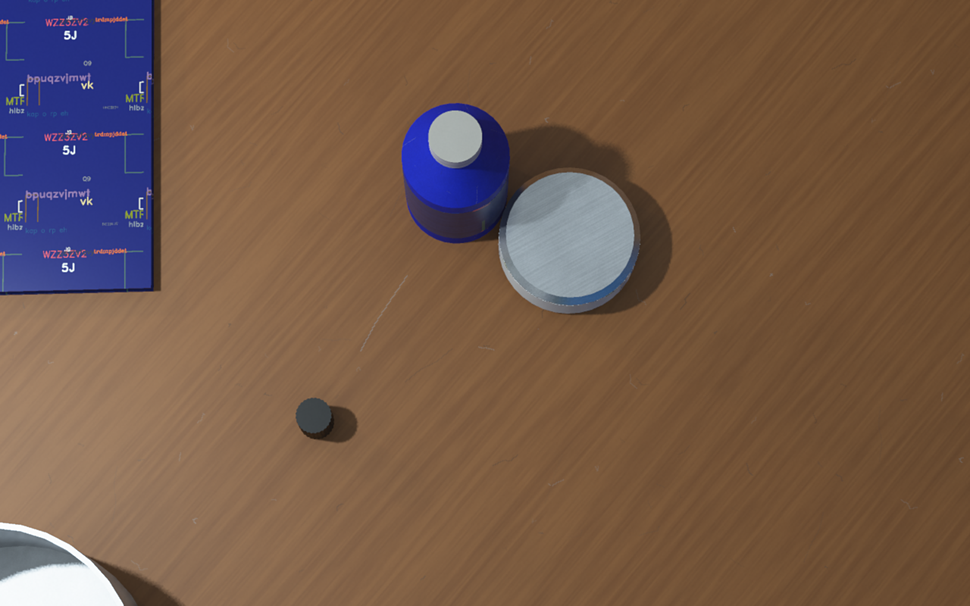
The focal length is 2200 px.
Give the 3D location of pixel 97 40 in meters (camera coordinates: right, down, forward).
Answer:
(-0.240, -0.163, 1.367)

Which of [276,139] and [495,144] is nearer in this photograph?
[495,144]

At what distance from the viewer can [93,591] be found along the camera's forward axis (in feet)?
4.30

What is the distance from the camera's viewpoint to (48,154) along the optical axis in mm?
1353

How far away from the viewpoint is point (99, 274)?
52.71 inches

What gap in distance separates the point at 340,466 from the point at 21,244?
237mm

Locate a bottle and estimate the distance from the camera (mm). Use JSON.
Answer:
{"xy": [455, 172], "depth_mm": 1245}

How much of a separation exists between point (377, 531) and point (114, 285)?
0.719 ft

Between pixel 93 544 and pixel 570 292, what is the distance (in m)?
0.32

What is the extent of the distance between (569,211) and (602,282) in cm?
4.8

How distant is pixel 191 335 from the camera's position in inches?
52.90

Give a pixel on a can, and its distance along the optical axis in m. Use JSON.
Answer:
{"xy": [568, 240], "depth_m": 1.321}

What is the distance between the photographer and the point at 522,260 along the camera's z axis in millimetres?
1318

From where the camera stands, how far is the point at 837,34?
1383 millimetres

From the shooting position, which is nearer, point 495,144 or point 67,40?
point 495,144

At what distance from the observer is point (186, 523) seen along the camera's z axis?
4.337 ft

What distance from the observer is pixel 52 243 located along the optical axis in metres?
1.34

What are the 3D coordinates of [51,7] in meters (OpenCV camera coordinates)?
(-0.269, -0.184, 1.371)
